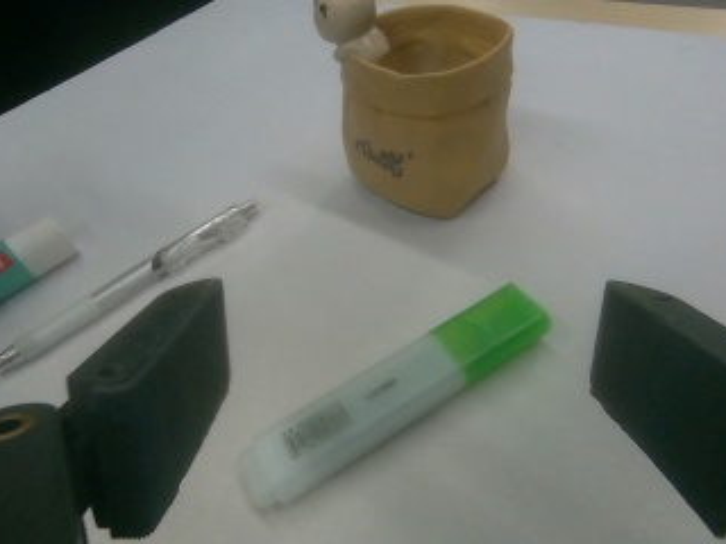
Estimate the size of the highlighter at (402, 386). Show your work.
Actual span ≈ 12.1 cm
Endpoints: (245, 487), (533, 302)
Apparent span = √((533 - 245)² + (487 - 302)²) = 342 px
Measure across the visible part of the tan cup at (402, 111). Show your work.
Actual span ≈ 7.4 cm
Endpoints: (343, 111), (504, 111)
Apparent span = 504 - 343 = 161 px
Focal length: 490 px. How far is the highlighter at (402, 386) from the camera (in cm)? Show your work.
Distance = focal length × actual span / apparent span = 490 × 12.1 / 342 = 17.3 cm
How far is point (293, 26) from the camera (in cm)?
45.5
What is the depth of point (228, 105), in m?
0.368
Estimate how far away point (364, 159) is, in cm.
24.6
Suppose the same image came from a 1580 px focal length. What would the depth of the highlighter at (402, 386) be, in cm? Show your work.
Distance = focal length × actual span / apparent span = 1580 × 12.1 / 342 = 55.9 cm
